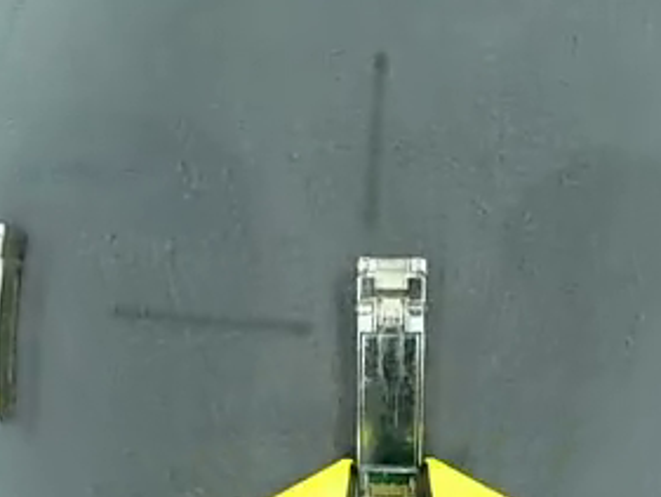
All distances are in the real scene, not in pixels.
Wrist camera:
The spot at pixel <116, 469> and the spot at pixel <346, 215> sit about 9.0 cm from each other.
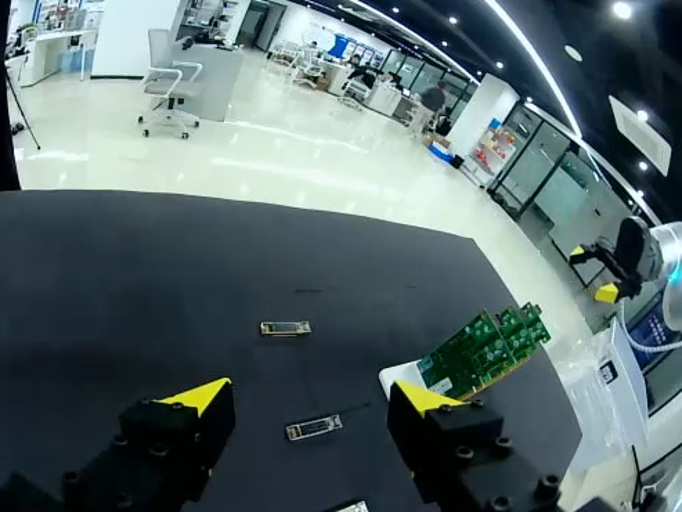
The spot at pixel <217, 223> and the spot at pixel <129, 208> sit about 13.6 cm from each other.
